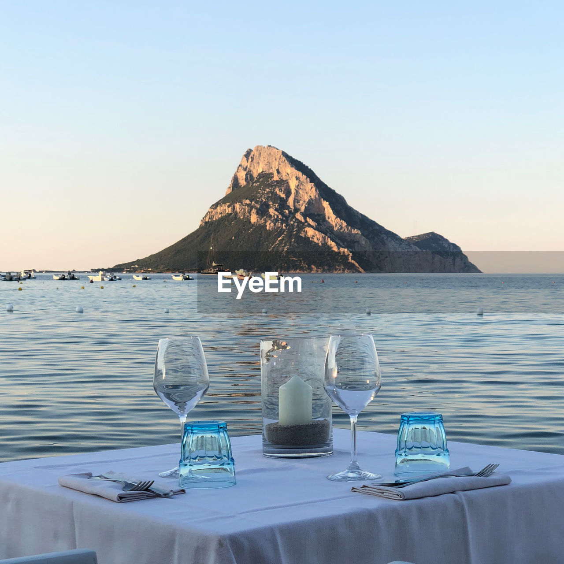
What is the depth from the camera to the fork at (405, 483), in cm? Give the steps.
Edge pixels: (377, 485), (498, 466)
Actual span across the line of sight ≈ 24.4 cm
Span in the image = √((498 - 377)² + (485 - 466)²) = 122 px
Focal length ≈ 840 px
Distance = focal length × actual span / span in the image = 840 × 24.4 / 122 = 168.0 cm
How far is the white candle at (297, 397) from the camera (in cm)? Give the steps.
Edge pixels: (295, 374), (295, 425)
Actual span across the line of sight ≈ 11.7 cm
Span in the image = 425 - 374 = 51 px
Distance = focal length × actual span / span in the image = 840 × 11.7 / 51 = 192.7 cm
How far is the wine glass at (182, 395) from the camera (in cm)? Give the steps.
Edge pixels: (177, 336), (177, 478)
Actual span across the line of sight ≈ 30.9 cm
Span in the image = 478 - 336 = 142 px
Distance = focal length × actual span / span in the image = 840 × 30.9 / 142 = 182.8 cm
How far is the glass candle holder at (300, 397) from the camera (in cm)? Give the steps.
Edge pixels: (295, 337), (298, 457)
Actual span across the line of sight ≈ 28.7 cm
Span in the image = √((298 - 295)² + (457 - 337)²) = 120 px
Distance = focal length × actual span / span in the image = 840 × 28.7 / 120 = 200.9 cm
